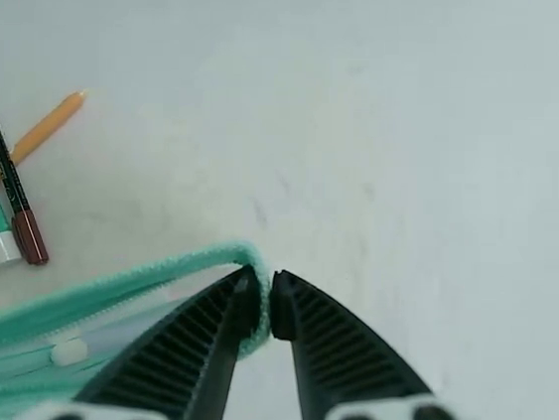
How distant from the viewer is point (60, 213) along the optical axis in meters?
0.336

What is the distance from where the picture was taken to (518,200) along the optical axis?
338 mm

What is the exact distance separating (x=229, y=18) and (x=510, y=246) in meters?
0.282

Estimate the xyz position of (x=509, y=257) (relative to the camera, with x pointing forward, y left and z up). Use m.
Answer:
(0.330, -0.170, -0.035)

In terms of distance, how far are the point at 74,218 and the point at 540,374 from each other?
0.355m

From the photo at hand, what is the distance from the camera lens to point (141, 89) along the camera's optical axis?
0.355 meters

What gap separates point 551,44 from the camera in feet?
1.181

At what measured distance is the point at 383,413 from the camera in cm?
7.7

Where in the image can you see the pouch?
[105, 286]

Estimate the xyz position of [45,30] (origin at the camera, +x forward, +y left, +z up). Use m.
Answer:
(0.365, 0.189, 0.145)

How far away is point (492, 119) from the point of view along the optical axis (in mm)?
349

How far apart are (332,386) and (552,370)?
0.996 ft

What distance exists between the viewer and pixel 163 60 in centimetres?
35.9

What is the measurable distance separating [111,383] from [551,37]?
410 millimetres

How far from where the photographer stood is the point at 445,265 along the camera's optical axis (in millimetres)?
329
